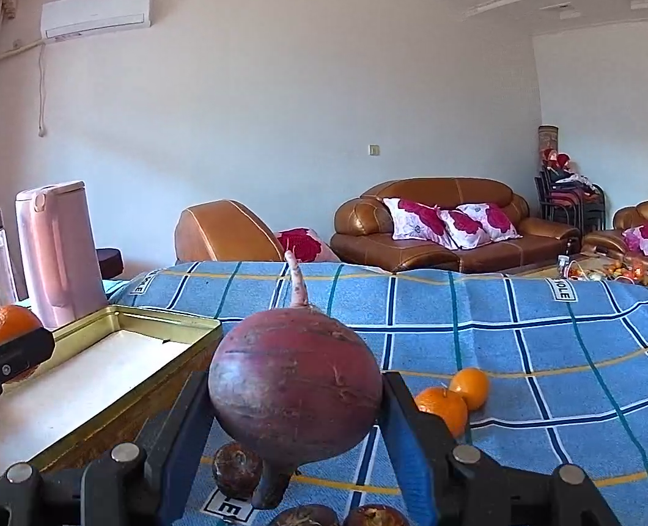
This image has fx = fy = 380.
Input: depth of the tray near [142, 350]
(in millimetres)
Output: 407 mm
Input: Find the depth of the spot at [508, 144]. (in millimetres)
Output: 3644 mm
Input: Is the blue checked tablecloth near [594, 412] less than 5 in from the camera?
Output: no
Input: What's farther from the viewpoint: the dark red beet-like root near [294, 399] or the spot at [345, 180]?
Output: the spot at [345, 180]
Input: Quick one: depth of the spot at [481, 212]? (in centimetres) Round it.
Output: 284 cm
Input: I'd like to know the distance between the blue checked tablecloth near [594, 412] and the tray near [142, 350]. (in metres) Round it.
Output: 0.49 m
